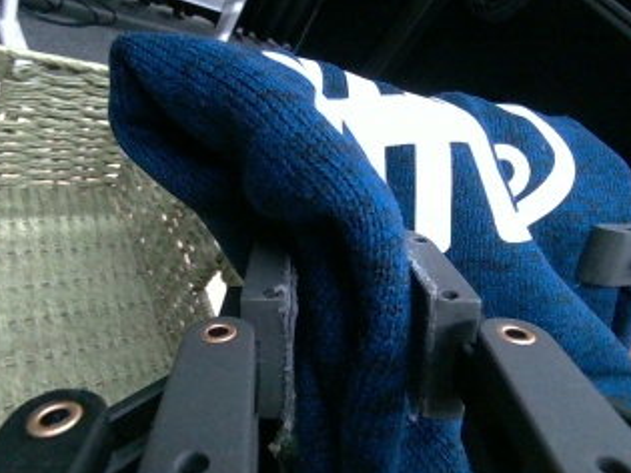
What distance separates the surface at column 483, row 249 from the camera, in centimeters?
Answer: 14.9 cm
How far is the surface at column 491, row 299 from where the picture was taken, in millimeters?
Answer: 149 mm
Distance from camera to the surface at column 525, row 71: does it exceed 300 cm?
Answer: nope
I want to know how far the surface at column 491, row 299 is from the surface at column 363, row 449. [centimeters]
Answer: 8.5 cm
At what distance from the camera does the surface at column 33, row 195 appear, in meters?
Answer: 0.322 m
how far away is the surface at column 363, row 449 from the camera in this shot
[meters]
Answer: 0.083 m
